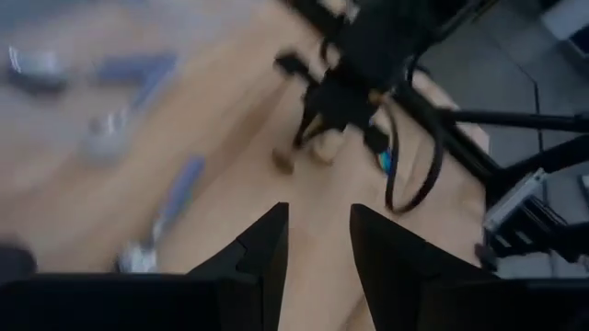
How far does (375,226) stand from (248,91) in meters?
0.385

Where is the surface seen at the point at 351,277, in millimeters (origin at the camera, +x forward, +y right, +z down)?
(391, 72, 144)

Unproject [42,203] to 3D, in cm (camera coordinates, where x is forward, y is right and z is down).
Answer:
(26.2, -22.6, 3.2)

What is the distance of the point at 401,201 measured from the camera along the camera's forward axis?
0.501m

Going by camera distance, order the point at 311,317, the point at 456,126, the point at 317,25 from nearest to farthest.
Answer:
the point at 311,317 < the point at 317,25 < the point at 456,126

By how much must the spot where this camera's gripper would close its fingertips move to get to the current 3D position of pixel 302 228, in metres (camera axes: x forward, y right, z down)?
(0.275, -0.002, 0.059)

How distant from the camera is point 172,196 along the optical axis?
12.39 inches

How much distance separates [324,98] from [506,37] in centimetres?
524.1

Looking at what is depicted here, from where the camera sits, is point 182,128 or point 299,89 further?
point 299,89

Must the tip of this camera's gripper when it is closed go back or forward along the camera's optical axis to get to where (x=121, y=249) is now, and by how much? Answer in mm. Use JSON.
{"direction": "forward", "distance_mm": 168}

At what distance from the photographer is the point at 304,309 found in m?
0.342

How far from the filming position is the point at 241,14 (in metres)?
0.497

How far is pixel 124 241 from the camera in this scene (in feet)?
0.922

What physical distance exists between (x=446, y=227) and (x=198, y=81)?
0.479 metres

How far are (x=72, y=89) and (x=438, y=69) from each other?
3.035m

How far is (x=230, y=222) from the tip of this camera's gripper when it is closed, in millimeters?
250

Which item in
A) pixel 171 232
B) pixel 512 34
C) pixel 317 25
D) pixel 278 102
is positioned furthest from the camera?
pixel 512 34

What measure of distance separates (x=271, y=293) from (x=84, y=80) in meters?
0.361

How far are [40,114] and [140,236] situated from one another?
15.5cm

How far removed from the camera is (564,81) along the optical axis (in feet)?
15.313

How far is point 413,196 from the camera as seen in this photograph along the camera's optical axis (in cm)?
51.8

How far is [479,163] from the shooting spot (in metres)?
0.653

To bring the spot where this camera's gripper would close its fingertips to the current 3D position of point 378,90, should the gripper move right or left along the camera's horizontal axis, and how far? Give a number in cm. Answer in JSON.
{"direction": "right", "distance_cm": 7.5}

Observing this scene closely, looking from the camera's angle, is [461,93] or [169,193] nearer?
[169,193]

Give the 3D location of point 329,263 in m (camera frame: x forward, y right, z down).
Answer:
(0.383, 0.042, 0.123)

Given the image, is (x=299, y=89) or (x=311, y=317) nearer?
(x=311, y=317)

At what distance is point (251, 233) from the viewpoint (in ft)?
0.259
